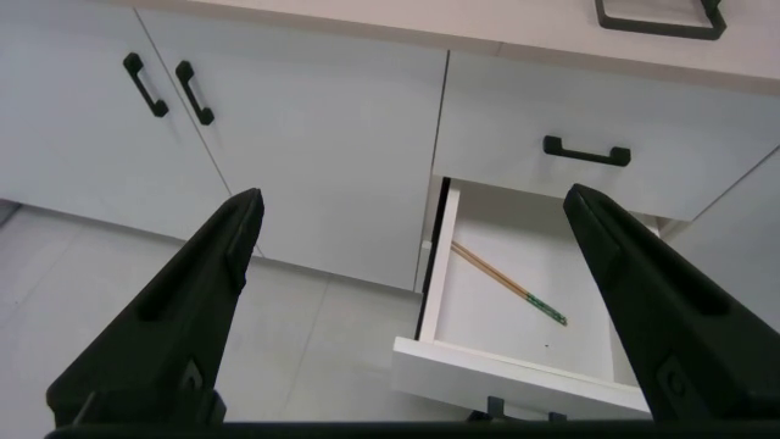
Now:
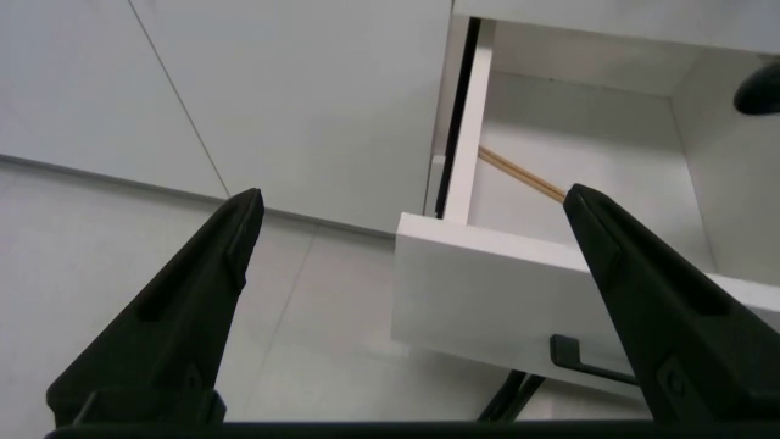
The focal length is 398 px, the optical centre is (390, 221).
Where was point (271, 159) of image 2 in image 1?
[298, 237]
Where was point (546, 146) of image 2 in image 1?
[503, 242]
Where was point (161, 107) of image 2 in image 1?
[214, 201]
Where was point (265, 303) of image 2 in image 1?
[291, 338]
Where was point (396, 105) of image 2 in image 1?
[394, 217]
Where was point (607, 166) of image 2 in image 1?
[546, 258]
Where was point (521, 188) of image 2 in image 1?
[482, 278]
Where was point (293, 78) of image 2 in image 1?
[318, 196]
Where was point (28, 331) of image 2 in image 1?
hidden
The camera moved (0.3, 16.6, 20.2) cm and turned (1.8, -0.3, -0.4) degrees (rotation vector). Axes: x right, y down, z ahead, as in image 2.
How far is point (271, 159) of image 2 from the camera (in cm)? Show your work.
In image 1: (298, 237)
Lens distortion: small
With the camera's turn undone = (298, 237) rotated by (-1.8, 0.3, 0.4) degrees = (300, 249)
Parallax in y = 249 - 159 = 90 px
Pixels from centre = 249 - 221 = 28 px
Depth = (focal length × move down - pixels from centre × move ahead) / parallax = (398 × 16.6 - 28 × 20.2) / 90 = (6606.8 - 565.6) / 90 = 6041.2 / 90 = 67.1 cm
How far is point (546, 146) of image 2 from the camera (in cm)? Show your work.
In image 1: (503, 242)
Lens distortion: small
With the camera's turn undone = (503, 242) rotated by (-1.8, 0.3, 0.4) degrees = (505, 255)
Parallax in y = 255 - 146 = 109 px
Pixels from centre = 255 - 221 = 34 px
Depth = (focal length × move down - pixels from centre × move ahead) / parallax = (398 × 16.6 - 34 × 20.2) / 109 = (6606.8 - 686.8) / 109 = 5920 / 109 = 54.3 cm
